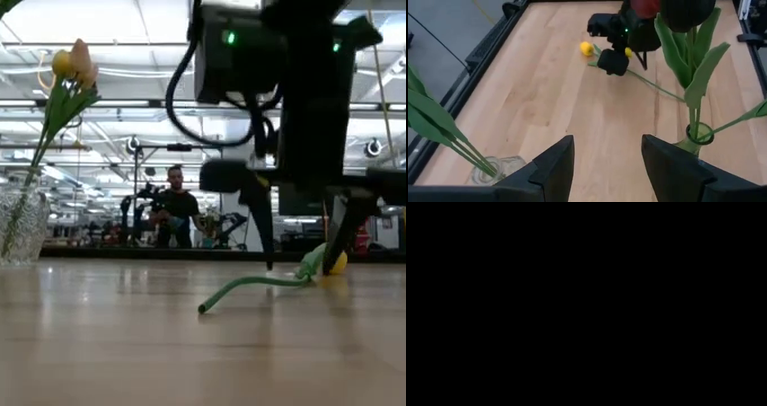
the green vase at (696,135) distance along gripper axis (cm) ... 14.6
the green vase at (696,135) left/right of gripper ... right
